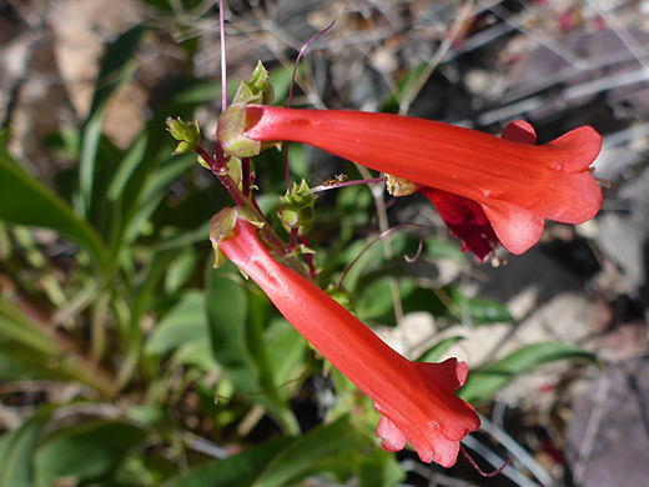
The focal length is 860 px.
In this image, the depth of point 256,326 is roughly 103 millimetres.
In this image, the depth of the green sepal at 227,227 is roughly 67 millimetres.
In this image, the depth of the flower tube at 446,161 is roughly 64 millimetres.
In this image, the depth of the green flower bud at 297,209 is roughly 69 millimetres.
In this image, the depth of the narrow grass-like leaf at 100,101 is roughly 114 millimetres.
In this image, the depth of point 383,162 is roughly 64 millimetres.
